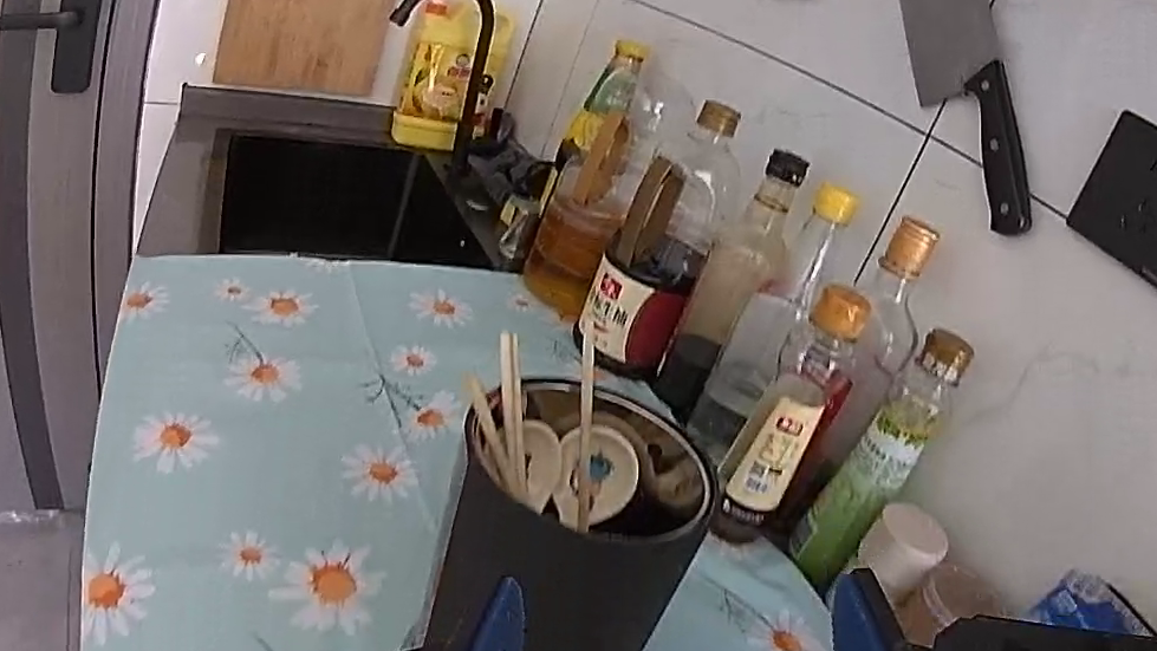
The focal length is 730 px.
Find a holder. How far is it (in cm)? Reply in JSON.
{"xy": [573, 561], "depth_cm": 25.0}
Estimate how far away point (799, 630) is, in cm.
48.1
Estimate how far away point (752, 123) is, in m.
0.656
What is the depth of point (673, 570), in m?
0.276
